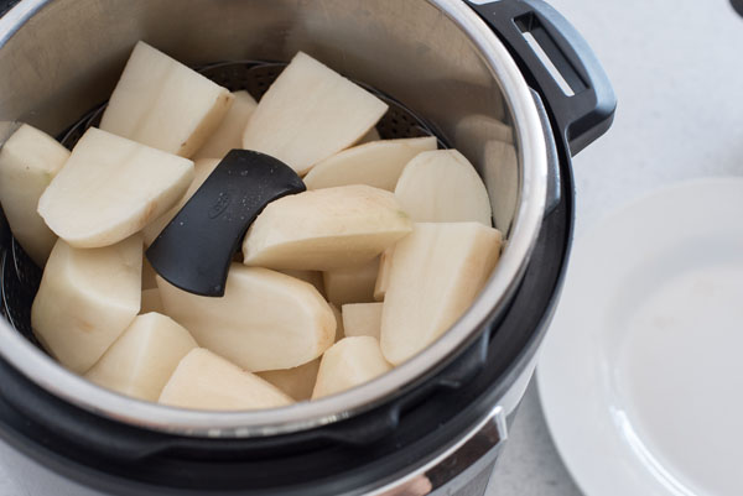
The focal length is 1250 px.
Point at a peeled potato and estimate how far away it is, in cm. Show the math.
Pixel: (256, 318)
Edges: (162, 303), (334, 330)
Size in the image = sqrt((334 - 162)^2 + (330 - 303)^2) = 174 px
True size ≈ 7.6 cm
Distance from the camera = focal length * true size / size in the image = 1250 * 7.6 / 174 = 54.6 cm
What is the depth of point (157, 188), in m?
0.555
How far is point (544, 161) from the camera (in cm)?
51.2
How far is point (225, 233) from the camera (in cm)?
55.1
